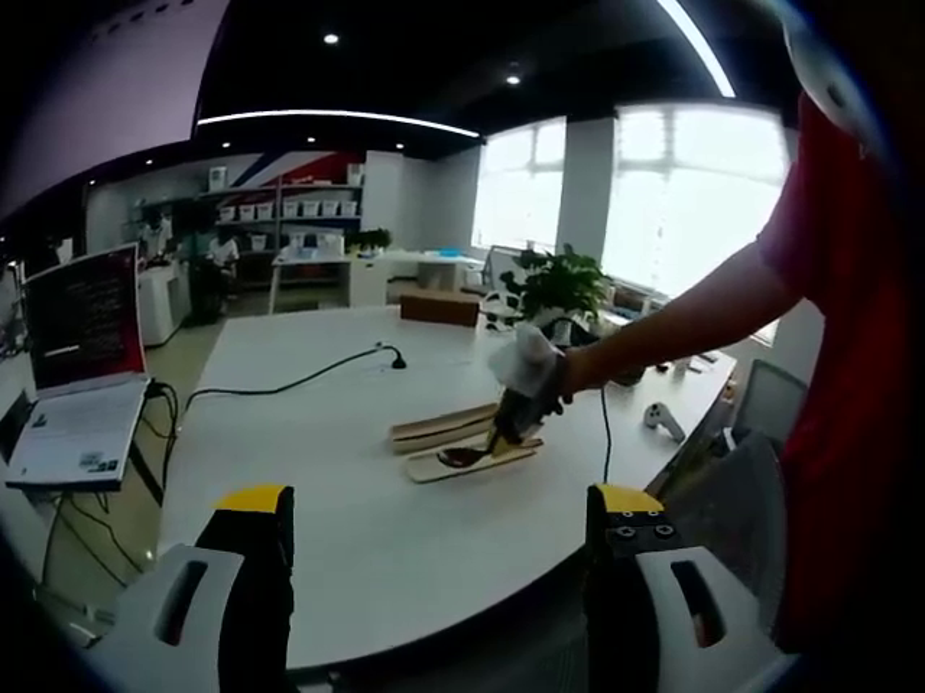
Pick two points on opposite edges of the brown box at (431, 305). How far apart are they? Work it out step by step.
Real size ≈ 29.9 cm
Opposite edges: (400, 302), (477, 311)
Size in pixels = √((477 − 400)² + (311 − 302)²) = 78 px
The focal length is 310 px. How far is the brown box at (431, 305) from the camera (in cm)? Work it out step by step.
Depth = focal length × real size / size in pixels = 310 × 29.9 / 78 = 118.8 cm
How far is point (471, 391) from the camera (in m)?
0.702
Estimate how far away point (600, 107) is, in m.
2.251
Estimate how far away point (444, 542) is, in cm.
33.1
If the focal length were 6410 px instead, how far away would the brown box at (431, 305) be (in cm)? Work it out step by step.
Depth = focal length × real size / size in pixels = 6410 × 29.9 / 78 = 2457.2 cm
